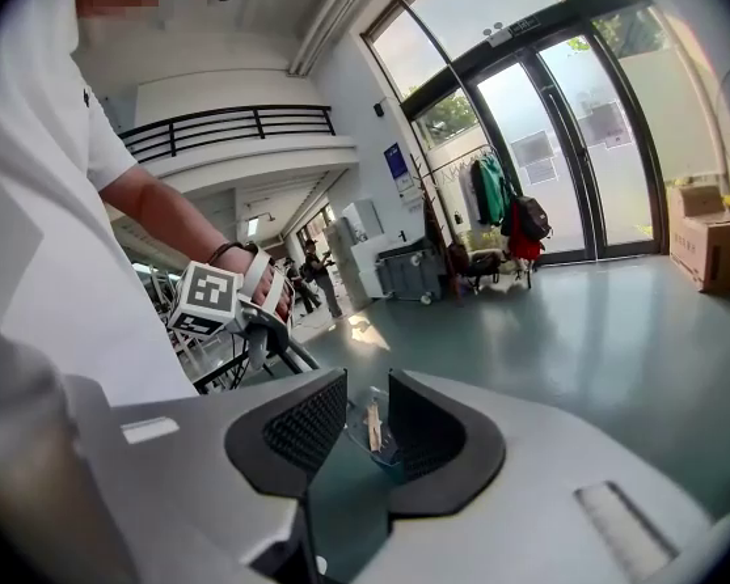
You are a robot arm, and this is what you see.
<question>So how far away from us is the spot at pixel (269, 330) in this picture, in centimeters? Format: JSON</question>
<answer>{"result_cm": 29.2}</answer>
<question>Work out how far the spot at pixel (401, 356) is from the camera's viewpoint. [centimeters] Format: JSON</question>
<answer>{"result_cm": 160.8}</answer>
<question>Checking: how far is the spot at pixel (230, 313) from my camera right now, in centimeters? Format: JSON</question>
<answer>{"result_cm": 21.3}</answer>
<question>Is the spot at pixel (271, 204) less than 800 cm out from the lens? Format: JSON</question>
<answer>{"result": true}</answer>
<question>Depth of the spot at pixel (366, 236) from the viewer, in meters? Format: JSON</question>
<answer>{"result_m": 3.128}</answer>
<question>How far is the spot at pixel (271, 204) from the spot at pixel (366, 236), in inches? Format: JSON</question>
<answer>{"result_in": 93.9}</answer>
